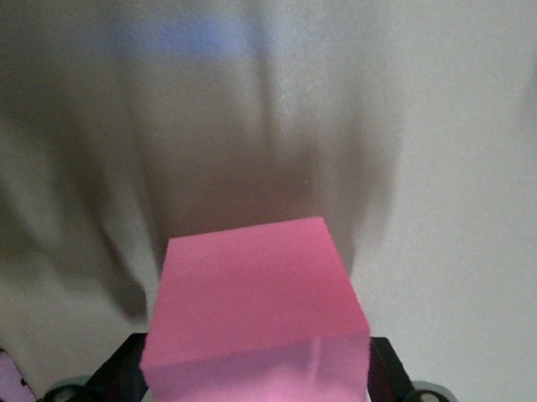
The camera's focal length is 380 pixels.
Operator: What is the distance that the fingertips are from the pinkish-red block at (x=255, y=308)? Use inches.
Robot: approx. 2.6 inches
